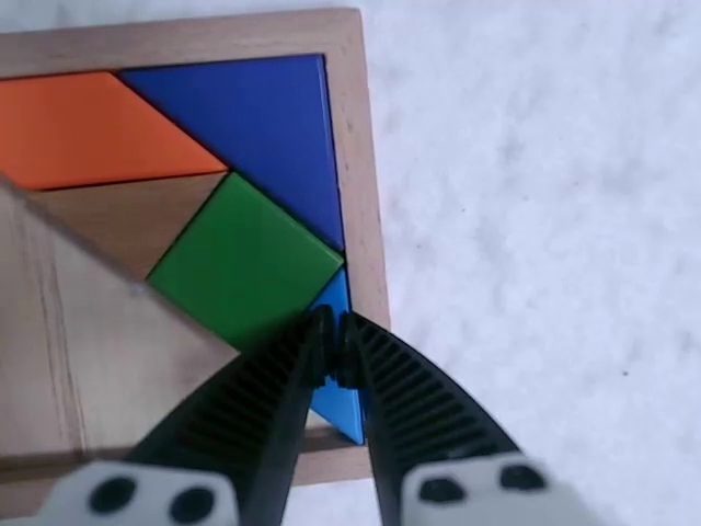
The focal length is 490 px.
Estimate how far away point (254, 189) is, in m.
0.126
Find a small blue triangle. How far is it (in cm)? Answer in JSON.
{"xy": [342, 409], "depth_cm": 13.7}
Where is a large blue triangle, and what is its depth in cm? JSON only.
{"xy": [259, 122], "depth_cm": 12.5}
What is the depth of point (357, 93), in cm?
12.8
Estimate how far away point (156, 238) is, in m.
0.127
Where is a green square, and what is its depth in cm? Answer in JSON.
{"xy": [248, 264], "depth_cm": 12.9}
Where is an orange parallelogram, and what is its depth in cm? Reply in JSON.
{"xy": [88, 125], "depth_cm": 12.3}
